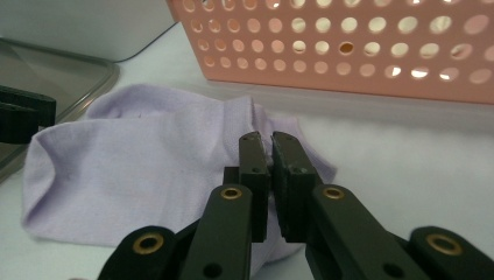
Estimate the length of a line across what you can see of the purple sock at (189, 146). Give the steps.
Real span ≈ 17.9 cm
Edge pixels: (23, 199), (287, 116)
Span in the image = sqrt((287 - 23)^2 + (199 - 116)^2) = 277 px
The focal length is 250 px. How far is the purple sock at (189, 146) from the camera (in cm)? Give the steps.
Distance from the camera = focal length * real span / span in the image = 250 * 17.9 / 277 = 16.2 cm
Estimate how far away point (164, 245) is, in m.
0.055
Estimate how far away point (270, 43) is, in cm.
17.5
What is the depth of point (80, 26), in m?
0.249
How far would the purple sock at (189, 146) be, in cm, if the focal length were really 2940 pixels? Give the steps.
Distance from the camera = focal length * real span / span in the image = 2940 * 17.9 / 277 = 190.0 cm
